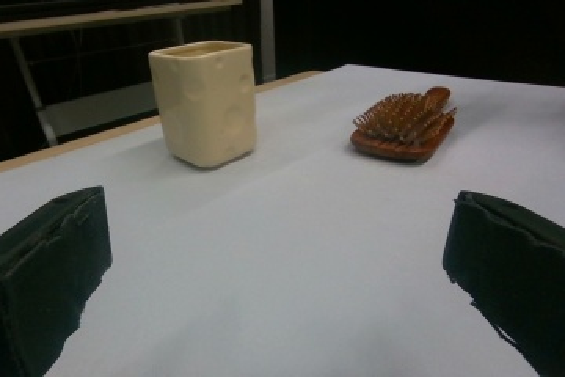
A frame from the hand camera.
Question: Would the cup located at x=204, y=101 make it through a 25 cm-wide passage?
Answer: yes

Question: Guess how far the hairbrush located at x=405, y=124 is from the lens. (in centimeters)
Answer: approximately 34.2 cm

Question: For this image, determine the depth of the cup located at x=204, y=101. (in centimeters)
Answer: approximately 31.0 cm

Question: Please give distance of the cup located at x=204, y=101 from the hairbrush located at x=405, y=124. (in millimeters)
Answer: approximately 201 mm

